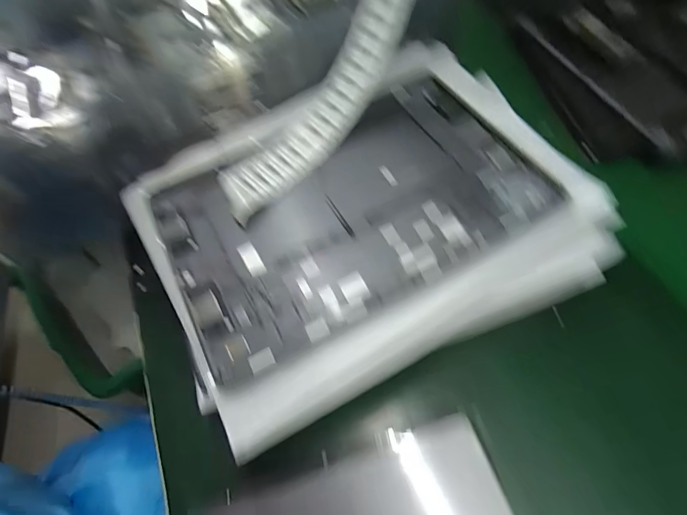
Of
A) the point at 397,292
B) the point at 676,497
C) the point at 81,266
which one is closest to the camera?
the point at 397,292

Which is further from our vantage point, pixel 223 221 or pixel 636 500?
pixel 636 500

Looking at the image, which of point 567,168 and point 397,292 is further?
point 567,168

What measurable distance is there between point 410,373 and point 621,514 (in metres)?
0.250

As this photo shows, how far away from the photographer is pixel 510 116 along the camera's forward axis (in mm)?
329

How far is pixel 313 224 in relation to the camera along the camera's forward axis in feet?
0.928

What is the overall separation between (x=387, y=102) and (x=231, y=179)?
143 millimetres

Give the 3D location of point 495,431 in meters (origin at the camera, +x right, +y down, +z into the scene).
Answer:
(0.178, 0.203, 0.476)

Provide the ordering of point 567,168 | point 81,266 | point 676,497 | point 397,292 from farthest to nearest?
point 81,266 → point 676,497 → point 567,168 → point 397,292

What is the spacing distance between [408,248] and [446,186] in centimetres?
6.0

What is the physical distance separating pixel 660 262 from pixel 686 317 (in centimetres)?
6.3

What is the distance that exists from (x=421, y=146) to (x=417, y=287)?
117mm

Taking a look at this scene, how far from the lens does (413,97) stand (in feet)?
1.144

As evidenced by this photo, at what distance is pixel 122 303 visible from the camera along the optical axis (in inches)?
27.86

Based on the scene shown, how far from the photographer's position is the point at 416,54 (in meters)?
0.336

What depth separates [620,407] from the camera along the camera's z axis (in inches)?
17.06

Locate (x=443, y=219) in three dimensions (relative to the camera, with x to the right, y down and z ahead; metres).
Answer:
(0.068, -0.026, 0.280)

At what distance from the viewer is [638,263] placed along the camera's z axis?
1.314ft

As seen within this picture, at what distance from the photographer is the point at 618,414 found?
0.434 metres

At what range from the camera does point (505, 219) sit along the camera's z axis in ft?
0.900

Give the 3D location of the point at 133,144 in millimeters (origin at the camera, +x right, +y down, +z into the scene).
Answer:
(-168, -90, 326)

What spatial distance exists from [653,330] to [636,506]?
180mm

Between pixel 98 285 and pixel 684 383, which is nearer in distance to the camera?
pixel 684 383
